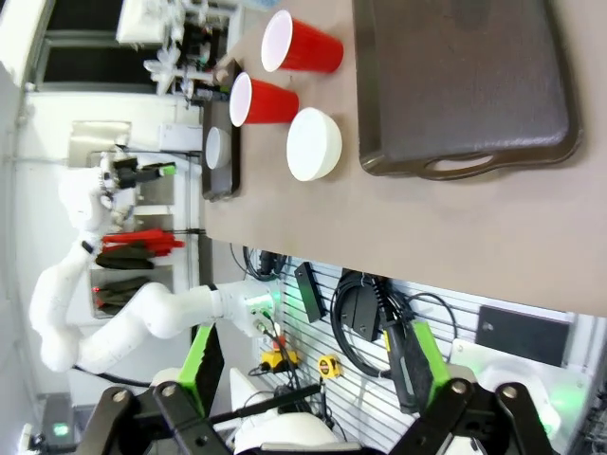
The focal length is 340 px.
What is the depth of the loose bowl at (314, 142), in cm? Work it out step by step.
Actual size ~ 10.7 cm
Edges: (314, 108), (314, 179)
Size in the image = 179 - 108 = 71 px
Distance from the camera = focal length * actual size / size in the image = 340 * 10.7 / 71 = 51.2 cm
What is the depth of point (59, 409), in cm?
299.9
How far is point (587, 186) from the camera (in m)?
0.226
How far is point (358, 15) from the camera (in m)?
0.426
